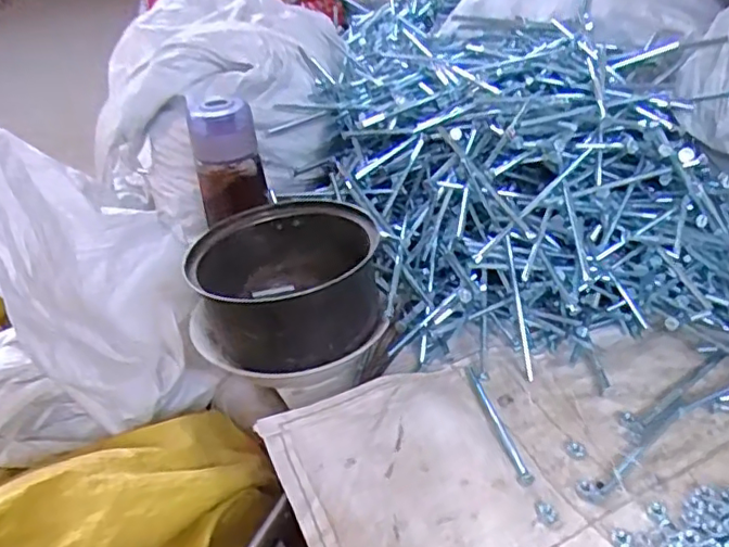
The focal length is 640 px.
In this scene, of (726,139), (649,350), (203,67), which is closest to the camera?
(726,139)

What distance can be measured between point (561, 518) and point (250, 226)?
367 mm

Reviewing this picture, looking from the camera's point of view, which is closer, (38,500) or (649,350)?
(38,500)

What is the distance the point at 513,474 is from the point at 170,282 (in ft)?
1.231

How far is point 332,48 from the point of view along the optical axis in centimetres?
83.5

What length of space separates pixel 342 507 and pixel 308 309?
0.147 metres

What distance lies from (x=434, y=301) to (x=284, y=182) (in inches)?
9.22

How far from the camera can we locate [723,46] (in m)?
0.552

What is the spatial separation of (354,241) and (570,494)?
0.939 feet

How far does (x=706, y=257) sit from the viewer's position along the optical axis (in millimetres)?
571

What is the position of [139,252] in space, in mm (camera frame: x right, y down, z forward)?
(-224, -21, 643)

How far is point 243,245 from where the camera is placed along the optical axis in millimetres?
616

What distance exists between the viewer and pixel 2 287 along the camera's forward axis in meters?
0.561

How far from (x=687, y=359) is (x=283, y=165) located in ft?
1.504

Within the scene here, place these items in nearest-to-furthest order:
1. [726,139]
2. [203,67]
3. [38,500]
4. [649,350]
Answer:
[38,500]
[726,139]
[649,350]
[203,67]

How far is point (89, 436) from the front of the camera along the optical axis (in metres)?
0.591

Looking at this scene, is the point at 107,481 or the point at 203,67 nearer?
the point at 107,481

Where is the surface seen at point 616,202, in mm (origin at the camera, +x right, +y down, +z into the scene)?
(228, -64, 579)

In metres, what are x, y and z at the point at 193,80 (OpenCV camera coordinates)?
(-0.181, -0.204, 0.683)

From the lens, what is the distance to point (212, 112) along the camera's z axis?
1.955 ft

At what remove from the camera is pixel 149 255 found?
0.648 metres

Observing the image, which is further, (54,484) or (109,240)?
(109,240)

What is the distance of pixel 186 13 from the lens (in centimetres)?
71.7
